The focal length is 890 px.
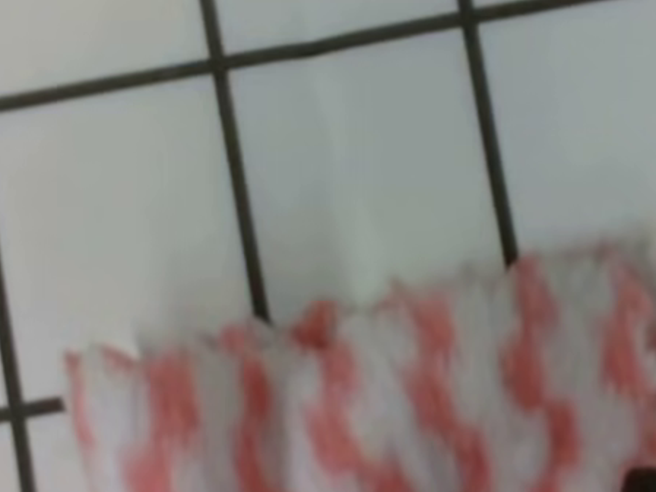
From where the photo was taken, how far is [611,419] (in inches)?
5.39

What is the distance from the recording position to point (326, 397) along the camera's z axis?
0.136m

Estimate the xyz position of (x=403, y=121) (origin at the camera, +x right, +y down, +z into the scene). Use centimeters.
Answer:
(1.2, -1.9, 13.9)

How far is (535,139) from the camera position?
139mm

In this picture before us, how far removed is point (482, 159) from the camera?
139 millimetres

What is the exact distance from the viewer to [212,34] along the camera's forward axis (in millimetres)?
140

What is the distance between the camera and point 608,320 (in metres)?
0.138

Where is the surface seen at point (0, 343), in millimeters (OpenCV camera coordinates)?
(-50, 15, 135)

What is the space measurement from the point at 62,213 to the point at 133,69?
25 mm

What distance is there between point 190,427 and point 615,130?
79 millimetres

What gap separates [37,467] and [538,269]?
83 mm

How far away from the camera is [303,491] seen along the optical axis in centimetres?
13.6

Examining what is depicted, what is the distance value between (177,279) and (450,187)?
44mm

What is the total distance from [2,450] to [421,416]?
64mm

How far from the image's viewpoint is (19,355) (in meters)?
0.135

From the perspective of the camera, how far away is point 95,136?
13.8 cm

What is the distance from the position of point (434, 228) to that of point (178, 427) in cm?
5.0

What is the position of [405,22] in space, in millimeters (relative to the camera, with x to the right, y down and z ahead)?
(12, -34, 141)
